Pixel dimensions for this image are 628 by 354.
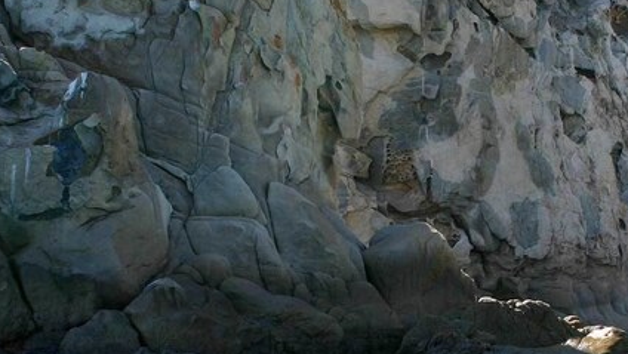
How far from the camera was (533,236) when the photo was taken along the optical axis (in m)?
26.8

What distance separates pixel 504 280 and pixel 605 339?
8066 mm

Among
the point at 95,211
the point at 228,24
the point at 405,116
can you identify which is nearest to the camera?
the point at 95,211

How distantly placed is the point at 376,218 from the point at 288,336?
25.8 feet

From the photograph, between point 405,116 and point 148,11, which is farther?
point 405,116

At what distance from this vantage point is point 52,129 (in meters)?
18.4

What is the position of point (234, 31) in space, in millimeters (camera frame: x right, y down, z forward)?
(-1335, -2477, 21544)

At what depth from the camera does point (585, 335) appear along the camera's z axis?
761 inches

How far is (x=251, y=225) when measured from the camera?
1917cm

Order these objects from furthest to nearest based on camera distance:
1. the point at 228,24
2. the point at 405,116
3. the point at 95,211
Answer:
the point at 405,116 → the point at 228,24 → the point at 95,211

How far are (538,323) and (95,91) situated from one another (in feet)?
25.2

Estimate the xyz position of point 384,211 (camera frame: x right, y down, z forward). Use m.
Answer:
(1.47, 0.71, 25.83)

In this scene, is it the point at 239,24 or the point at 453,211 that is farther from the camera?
the point at 453,211

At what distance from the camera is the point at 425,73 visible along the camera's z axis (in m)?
26.4

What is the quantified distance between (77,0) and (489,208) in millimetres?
10298

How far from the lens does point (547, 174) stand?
2768cm

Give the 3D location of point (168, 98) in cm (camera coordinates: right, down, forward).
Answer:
(-232, -125, 2030)

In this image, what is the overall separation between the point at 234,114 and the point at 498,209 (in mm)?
7999

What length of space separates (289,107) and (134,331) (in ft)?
20.6

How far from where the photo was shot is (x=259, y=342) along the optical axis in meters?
17.8

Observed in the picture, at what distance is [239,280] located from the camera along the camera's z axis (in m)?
18.3

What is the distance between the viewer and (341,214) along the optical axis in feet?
80.2

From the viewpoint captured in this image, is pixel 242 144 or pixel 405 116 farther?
pixel 405 116
